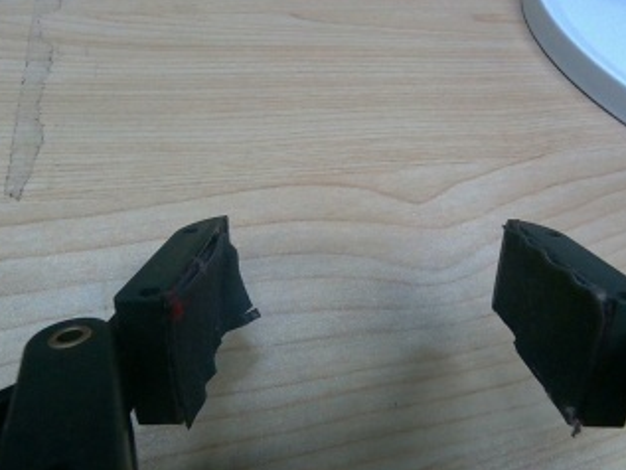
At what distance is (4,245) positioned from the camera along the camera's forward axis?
12.0 cm

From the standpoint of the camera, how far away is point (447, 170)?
0.152 m

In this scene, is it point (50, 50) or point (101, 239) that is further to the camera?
point (50, 50)

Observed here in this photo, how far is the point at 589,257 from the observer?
0.251 ft

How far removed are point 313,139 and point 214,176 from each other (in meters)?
0.038

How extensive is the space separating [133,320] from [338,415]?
0.195 feet

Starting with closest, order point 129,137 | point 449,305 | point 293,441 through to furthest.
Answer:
point 293,441 → point 449,305 → point 129,137

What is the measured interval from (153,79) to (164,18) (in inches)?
1.59

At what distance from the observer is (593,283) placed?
0.225ft

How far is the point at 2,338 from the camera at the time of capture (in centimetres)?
10.6

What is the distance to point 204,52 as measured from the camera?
17.4cm

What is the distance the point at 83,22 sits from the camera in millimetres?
176

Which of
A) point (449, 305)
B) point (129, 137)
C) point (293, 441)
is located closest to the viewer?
point (293, 441)

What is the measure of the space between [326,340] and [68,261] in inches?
2.91

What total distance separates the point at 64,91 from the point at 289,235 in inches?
3.89

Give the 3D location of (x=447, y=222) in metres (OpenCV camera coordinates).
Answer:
(0.044, -0.004, 0.139)

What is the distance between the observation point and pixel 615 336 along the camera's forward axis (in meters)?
0.065

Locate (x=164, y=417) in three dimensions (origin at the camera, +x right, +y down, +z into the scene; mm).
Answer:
(-24, 29, 69)

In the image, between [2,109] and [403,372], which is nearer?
[403,372]

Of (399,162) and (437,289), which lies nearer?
(437,289)

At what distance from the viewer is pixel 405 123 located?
0.163 metres

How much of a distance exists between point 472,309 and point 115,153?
4.81 inches

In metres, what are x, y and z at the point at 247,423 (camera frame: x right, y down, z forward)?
(-0.015, 0.044, 0.101)
